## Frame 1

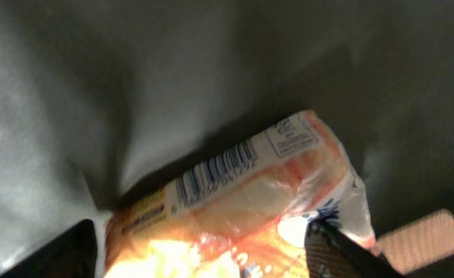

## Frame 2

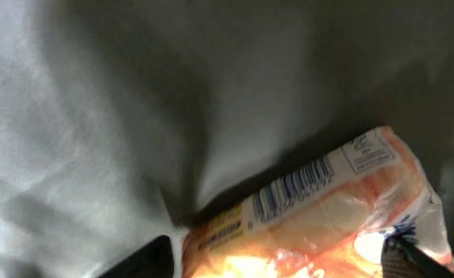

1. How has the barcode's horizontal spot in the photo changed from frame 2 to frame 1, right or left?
left
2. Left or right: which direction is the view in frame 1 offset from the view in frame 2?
right
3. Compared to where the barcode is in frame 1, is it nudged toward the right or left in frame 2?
right
